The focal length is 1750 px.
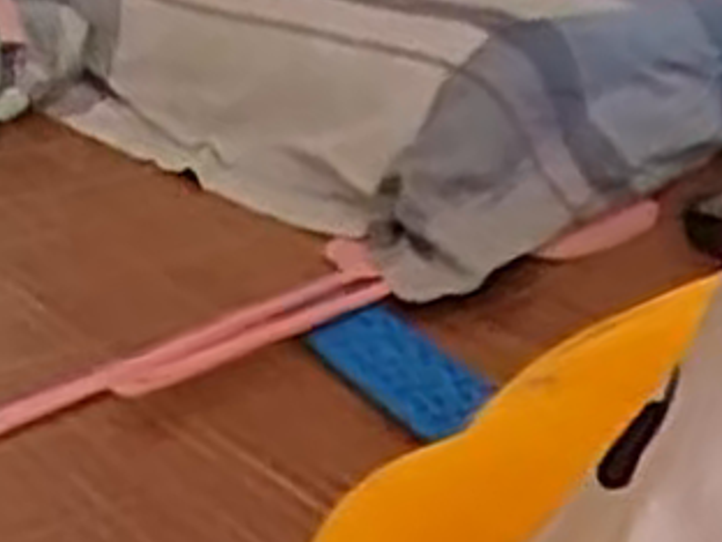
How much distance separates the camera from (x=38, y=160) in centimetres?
121.8

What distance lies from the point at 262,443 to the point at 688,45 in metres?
0.475

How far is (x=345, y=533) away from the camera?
574mm

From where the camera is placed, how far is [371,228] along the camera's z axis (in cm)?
107.2

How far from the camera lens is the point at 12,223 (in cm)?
109.9

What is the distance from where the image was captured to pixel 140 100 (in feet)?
4.242

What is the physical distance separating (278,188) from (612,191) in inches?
8.21

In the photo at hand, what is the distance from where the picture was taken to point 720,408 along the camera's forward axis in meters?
0.241

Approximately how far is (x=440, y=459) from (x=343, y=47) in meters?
0.579

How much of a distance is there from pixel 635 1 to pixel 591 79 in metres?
0.097

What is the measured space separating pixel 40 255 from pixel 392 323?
23.5cm

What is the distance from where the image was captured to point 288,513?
30.25 inches

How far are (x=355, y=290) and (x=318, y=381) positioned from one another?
10.2cm

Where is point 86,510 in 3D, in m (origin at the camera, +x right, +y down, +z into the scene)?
(-0.121, 0.106, 0.771)

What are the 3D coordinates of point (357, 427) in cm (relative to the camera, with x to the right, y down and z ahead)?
(-0.2, 7.4, 84.1)

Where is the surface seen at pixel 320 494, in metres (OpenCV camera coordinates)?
(-0.019, 0.099, 0.786)

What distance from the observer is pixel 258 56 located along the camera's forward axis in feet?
3.884

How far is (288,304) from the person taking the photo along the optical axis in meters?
0.957
